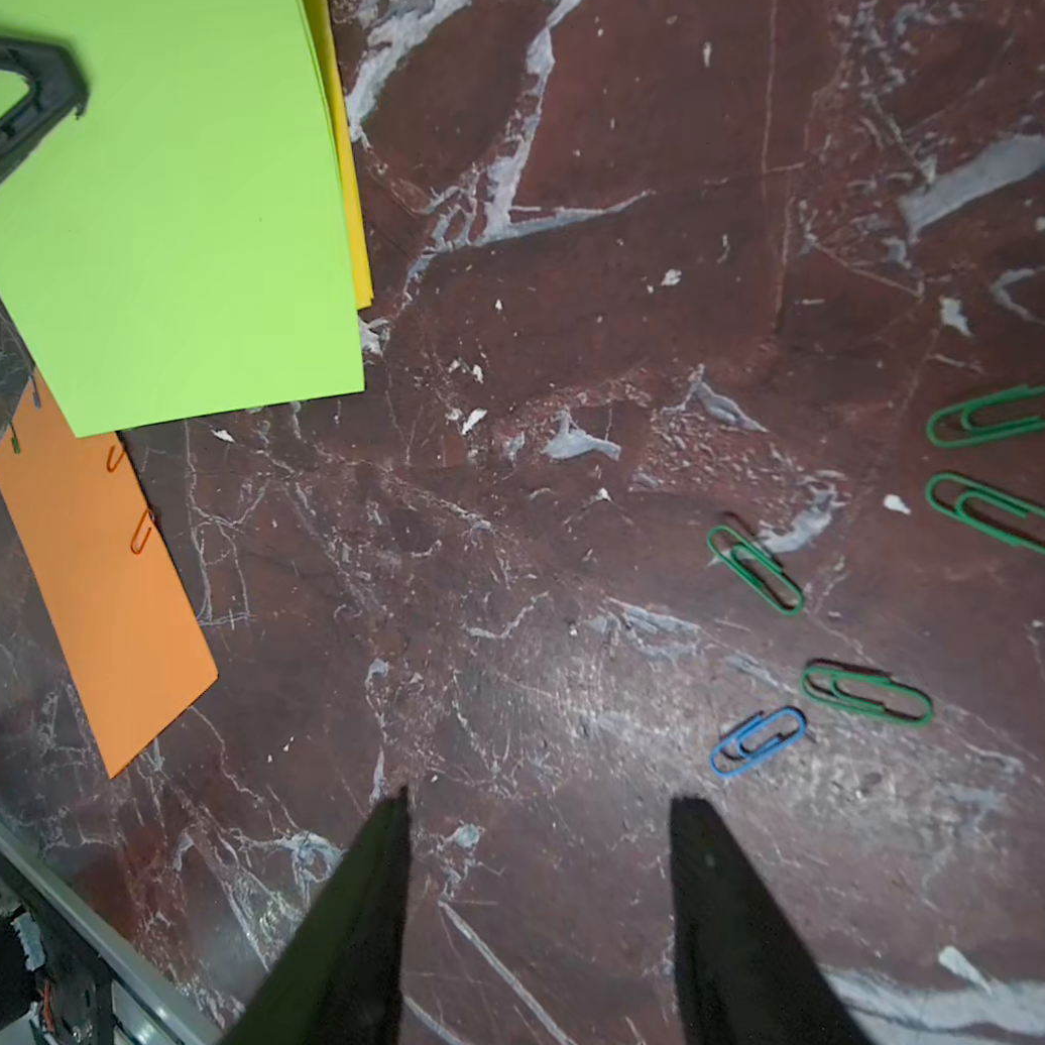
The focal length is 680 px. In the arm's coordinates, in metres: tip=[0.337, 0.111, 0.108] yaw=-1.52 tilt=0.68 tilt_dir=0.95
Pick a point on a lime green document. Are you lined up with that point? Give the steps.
Lime green document: at (172, 165)
Going straight down, the gripper lands at: (743, 632)
Gap right in the picture: about -0.199 m
Gap up in the picture: about 0.135 m
Picture right, in the arm's axes = (cos(yaw), sin(yaw)) = (cos(-1.52), sin(-1.52)) = (0.051, -0.999)
Picture up, in the arm's axes = (-sin(yaw), cos(yaw)) = (0.999, 0.051)
Move = gap right * picture right + gap up * picture up = -0.199 * (0.051, -0.999) + 0.135 * (0.999, 0.051) = (0.125, 0.206) m
Goal = tip + move = (0.337, 0.111) + (0.125, 0.206) = (0.462, 0.317) m
Distance to move = sqrt(0.125^2 + 0.206^2) = 0.241 m
Lined up (within 0.02 m)? 0.241 >= 0.02, so no
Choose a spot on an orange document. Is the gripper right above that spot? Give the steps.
Orange document: at (99, 573)
Going straight down, the gripper lands at: (743, 632)
Gap right in the picture: about -0.359 m
Gap up in the picture: about -0.035 m, ignoring height (the point only appears above the landing spot because of the viewpoint)
Picture right, in the arm's axes = (cos(yaw), sin(yaw)) = (cos(-1.52), sin(-1.52)) = (0.051, -0.999)
Picture up, in the arm's axes = (-sin(yaw), cos(yaw)) = (0.999, 0.051)
Move = gap right * picture right + gap up * picture up = -0.359 * (0.051, -0.999) + (-0.035) * (0.999, 0.051) = (-0.053, 0.357) m
Goal = tip + move = (0.337, 0.111) + (-0.053, 0.357) = (0.284, 0.468) m
Distance to move = sqrt((-0.053)^2 + 0.357^2) = 0.361 m
Lined up (within 0.02 m)? 0.361 >= 0.02, so no
